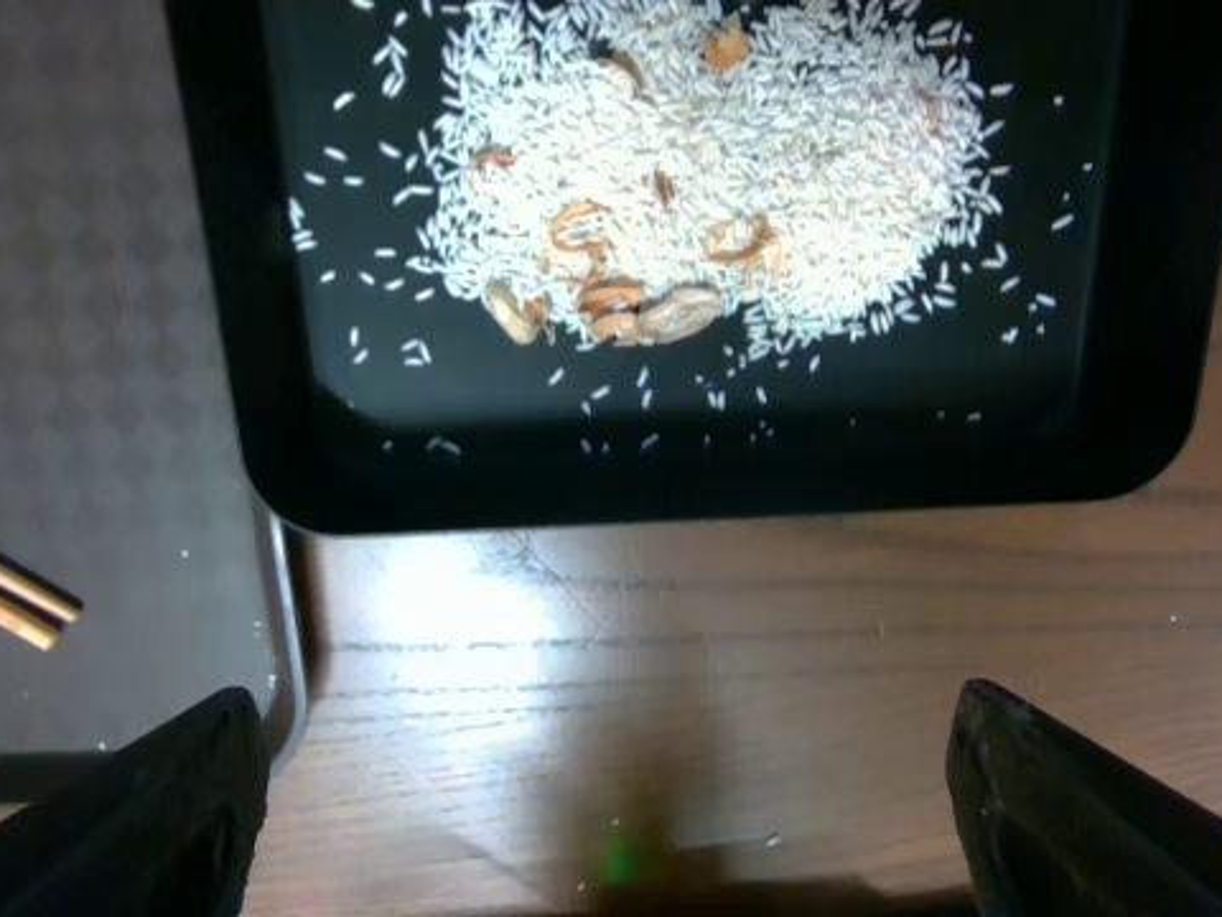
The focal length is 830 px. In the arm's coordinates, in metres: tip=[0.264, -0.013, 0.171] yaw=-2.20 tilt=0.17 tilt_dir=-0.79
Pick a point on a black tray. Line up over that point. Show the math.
Black tray: at (940, 419)
Spot straight below the gripper: (577, 419)
Offset right in the picture ~ 0.120 m
Offset up in the picture ~ 0.000 m
Picture right, in the arm's axes = (cos(yaw), sin(yaw)) = (cos(-2.20), sin(-2.20)) = (-0.589, -0.808)
Picture up, in the arm's axes = (-sin(yaw), cos(yaw)) = (0.808, -0.589)
Move = offset right * picture right + offset up * picture up = 0.120 * (-0.589, -0.808) + 0.000 * (0.808, -0.589) = (-0.071, -0.097) m
Goal = tip + move = (0.264, -0.013) + (-0.071, -0.097) = (0.193, -0.110) m
Distance to move = sqrt((-0.071)**2 + (-0.097)**2) = 0.120 m
Lined up before the move (within 0.02 m)? 0.120 >= 0.02, so no
